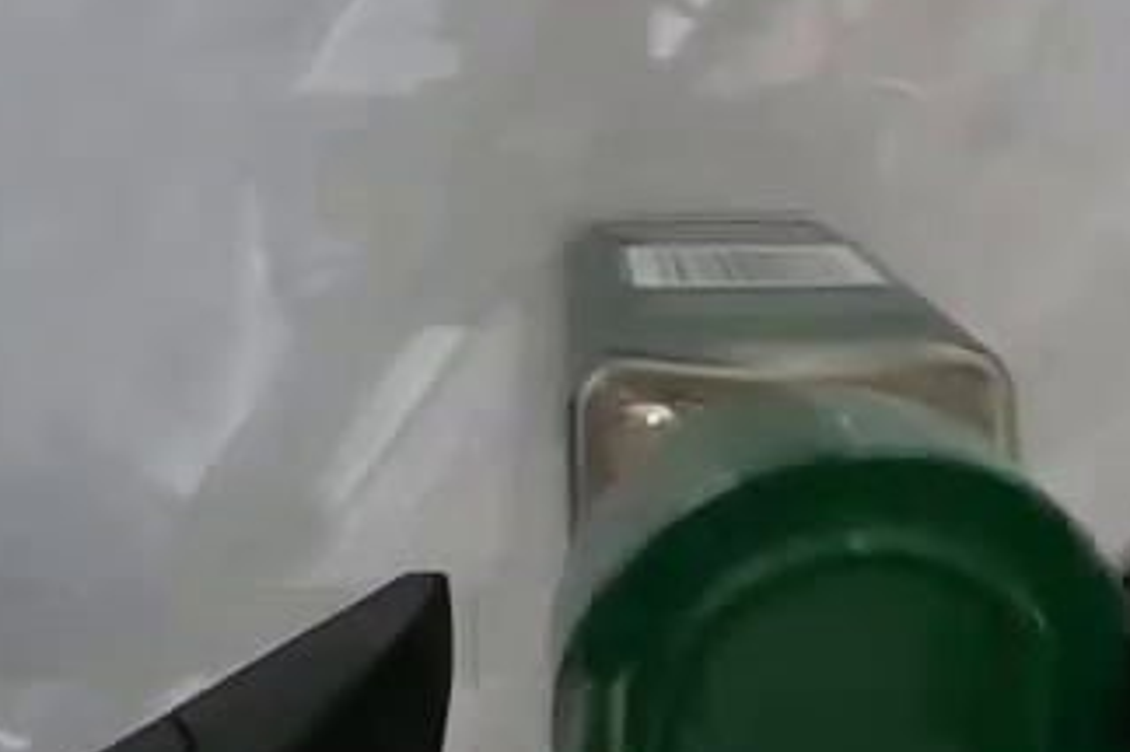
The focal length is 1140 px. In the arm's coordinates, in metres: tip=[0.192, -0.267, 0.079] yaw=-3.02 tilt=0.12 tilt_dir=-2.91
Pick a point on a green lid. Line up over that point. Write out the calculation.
Green lid: pixel (841, 666)
Spot straight below the gripper: (759, 630)
Offset right in the image ≈ 0.000 m
Offset up in the image ≈ 0.012 m, after correcting for the viewing angle (in raw pixels, the point is below the landing spot)
Image right, in the arm's axes = (cos(yaw), sin(yaw)) = (cos(-3.02), sin(-3.02)) = (-0.993, -0.121)
Image up, in the arm's axes = (-sin(yaw), cos(yaw)) = (0.121, -0.993)
Move = offset right * image right + offset up * image up = 0.000 * (-0.993, -0.121) + 0.012 * (0.121, -0.993) = (0.001, -0.012) m
Target = tip + move = (0.192, -0.267) + (0.001, -0.012) = (0.193, -0.279) m
Distance to move = sqrt(0.001^2 + (-0.012)^2) = 0.012 m
Already lined up (within 0.02 m)? 0.012 < 0.02, so yes
